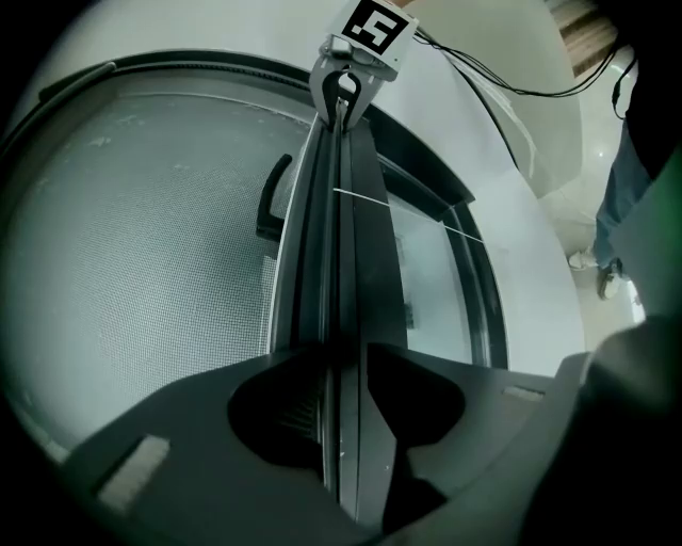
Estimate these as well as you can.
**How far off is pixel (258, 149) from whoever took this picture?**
roughly 0.188m

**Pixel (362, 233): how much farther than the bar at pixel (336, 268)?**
roughly 0.021m

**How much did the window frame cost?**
Can't tell from the photo.

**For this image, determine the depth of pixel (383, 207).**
roughly 0.162m

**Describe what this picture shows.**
A fisheye view shows a gripper at a dark-framed window or door with a mesh screen and a black handle, with part of a person's legs and shoes visible at the right.

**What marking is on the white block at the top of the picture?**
A black-and-white square marker pattern.

